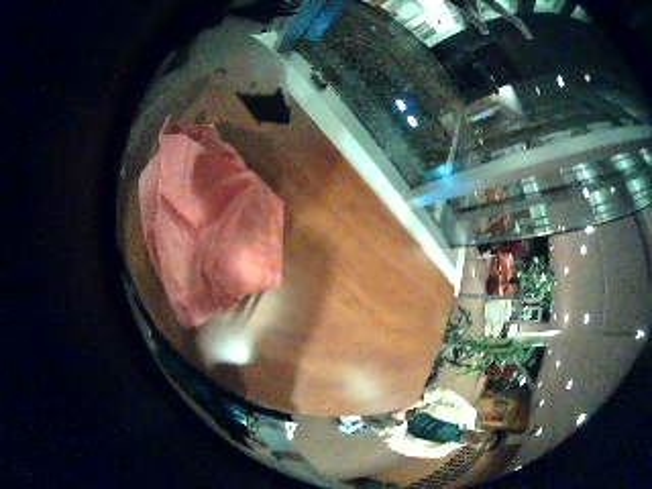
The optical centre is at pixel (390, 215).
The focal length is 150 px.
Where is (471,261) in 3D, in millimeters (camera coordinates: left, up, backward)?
(-1833, -1060, -3147)

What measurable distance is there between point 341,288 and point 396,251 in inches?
7.80

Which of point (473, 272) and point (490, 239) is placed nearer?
point (490, 239)

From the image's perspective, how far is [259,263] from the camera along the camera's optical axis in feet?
0.47

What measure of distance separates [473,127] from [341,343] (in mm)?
918

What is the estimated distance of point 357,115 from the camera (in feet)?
2.64

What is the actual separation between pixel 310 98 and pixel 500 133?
945 mm

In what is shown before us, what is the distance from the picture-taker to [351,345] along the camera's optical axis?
0.28 m

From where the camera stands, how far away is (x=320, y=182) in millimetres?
321

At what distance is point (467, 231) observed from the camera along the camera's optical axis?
1.18 metres

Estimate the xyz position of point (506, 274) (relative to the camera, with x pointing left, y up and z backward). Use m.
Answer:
(-3.495, -1.786, -3.761)

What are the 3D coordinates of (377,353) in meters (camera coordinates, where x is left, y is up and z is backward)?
(0.035, -0.375, -0.323)

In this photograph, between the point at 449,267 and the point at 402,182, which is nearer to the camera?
the point at 402,182

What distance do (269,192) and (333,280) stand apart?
0.21 meters

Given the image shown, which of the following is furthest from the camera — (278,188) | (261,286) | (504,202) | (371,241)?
(504,202)

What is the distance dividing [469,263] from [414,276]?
316.1cm

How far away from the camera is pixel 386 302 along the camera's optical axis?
383 millimetres

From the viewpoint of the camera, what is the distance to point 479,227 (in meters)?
1.12

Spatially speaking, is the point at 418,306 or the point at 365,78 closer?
the point at 418,306

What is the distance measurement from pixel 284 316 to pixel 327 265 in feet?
0.44

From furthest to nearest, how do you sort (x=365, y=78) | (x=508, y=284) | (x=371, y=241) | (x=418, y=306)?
(x=508, y=284) → (x=365, y=78) → (x=418, y=306) → (x=371, y=241)

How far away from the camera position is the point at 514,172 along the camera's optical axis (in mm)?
557

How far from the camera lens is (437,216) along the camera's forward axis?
1145mm
